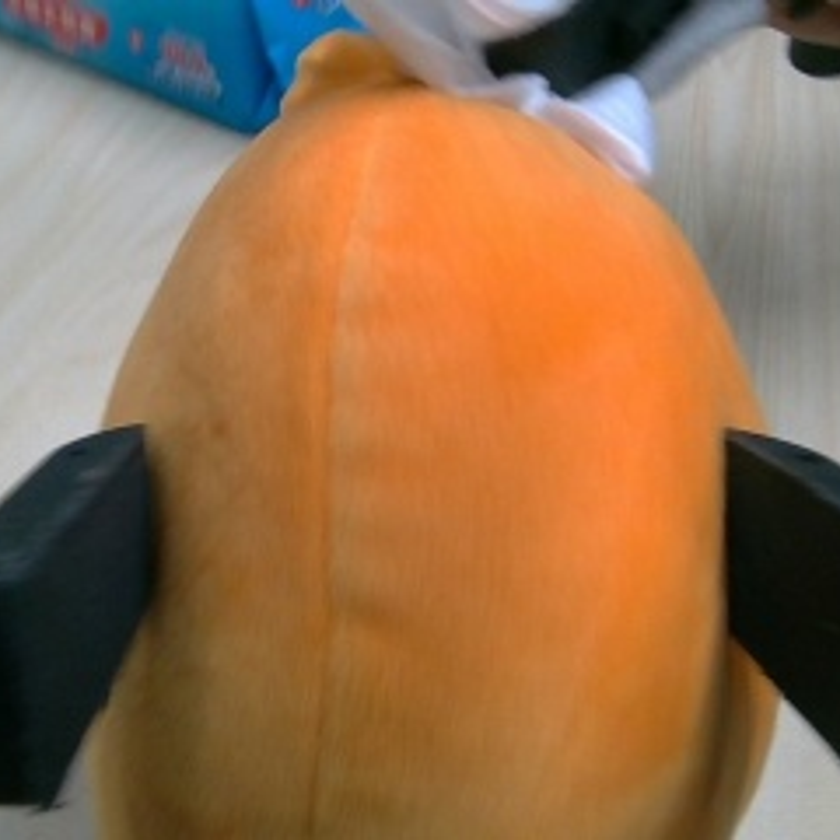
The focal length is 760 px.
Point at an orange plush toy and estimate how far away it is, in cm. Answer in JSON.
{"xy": [435, 390], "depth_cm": 7.8}
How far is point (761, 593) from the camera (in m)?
0.080
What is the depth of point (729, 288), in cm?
26.3
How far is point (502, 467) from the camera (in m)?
0.076
